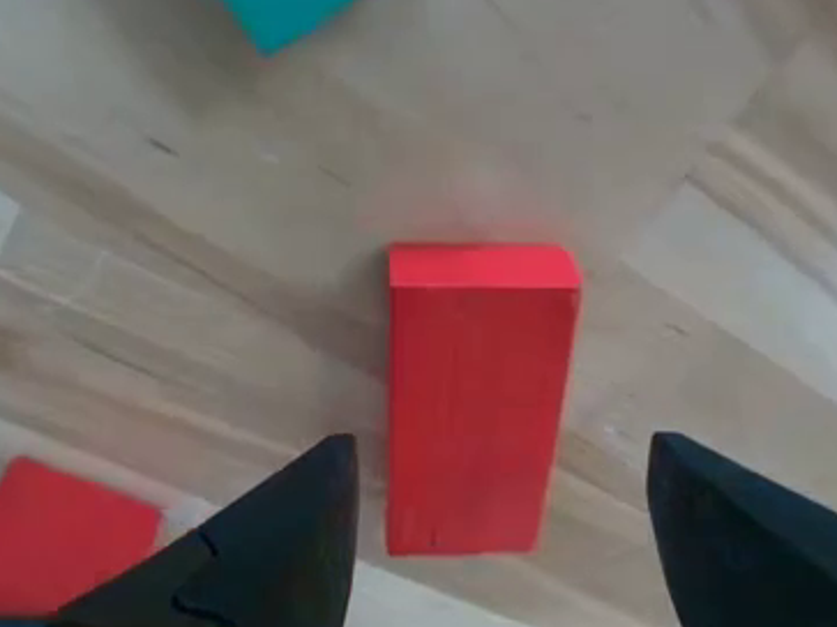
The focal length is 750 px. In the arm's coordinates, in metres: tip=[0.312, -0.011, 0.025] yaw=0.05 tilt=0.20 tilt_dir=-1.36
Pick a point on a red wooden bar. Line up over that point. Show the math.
Red wooden bar: pixel (480, 390)
Where the gripper would land: (499, 385)
Offset right in the image ~ -0.003 m
Offset up in the image ~ -0.001 m
Image right, in the arm's axes = (cos(yaw), sin(yaw)) = (cos(0.05), sin(0.05)) = (0.999, 0.050)
Image up, in the arm's axes = (-sin(yaw), cos(yaw)) = (-0.050, 0.999)
Move = offset right * image right + offset up * image up = -0.003 * (0.999, 0.050) + (-0.001) * (-0.050, 0.999) = (-0.003, -0.001) m
Target = tip + move = (0.312, -0.011) + (-0.003, -0.001) = (0.309, -0.012) m
Length of the move = sqrt((-0.003)**2 + (-0.001)**2) = 0.003 m
Already lined up (within 0.02 m)? 0.003 < 0.02, so yes
